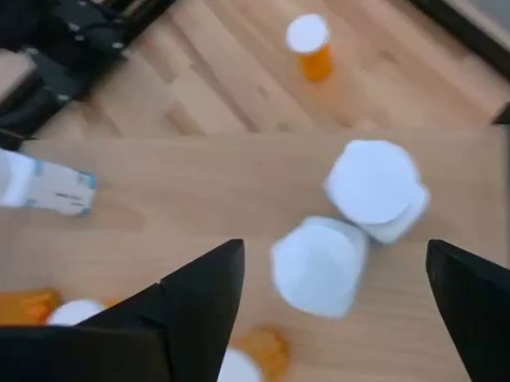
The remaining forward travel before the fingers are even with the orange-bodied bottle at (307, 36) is 30 cm.
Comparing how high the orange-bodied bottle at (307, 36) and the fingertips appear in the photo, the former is higher.
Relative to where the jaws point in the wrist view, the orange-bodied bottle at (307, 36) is 8 cm up.
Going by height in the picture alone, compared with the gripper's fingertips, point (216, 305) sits lower.
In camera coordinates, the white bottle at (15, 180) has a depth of 23 cm.
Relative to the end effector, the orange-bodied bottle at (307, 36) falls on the left.
